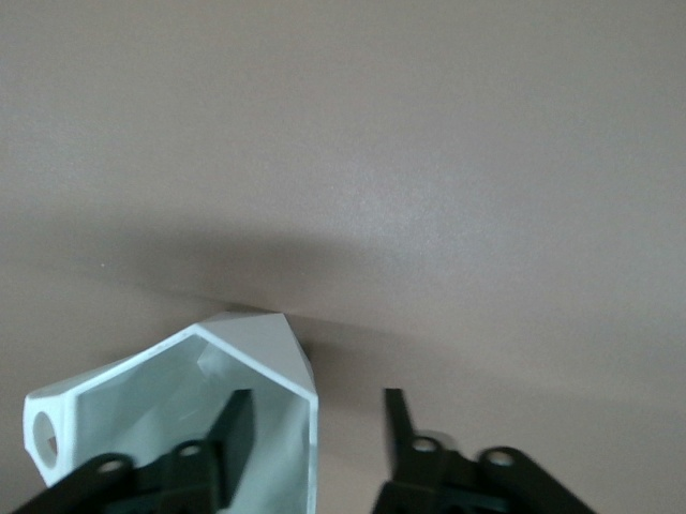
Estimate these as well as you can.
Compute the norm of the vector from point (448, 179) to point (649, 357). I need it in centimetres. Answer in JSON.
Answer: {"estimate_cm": 15.3}
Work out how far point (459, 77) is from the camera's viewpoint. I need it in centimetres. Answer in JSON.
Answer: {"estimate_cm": 22.0}
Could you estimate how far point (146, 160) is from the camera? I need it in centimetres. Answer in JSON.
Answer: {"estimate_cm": 21.9}
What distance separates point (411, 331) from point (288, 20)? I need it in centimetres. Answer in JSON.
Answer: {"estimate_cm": 17.8}
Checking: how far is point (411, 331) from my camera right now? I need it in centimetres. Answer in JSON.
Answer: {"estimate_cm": 22.9}
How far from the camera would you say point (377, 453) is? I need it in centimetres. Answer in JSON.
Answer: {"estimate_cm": 23.3}
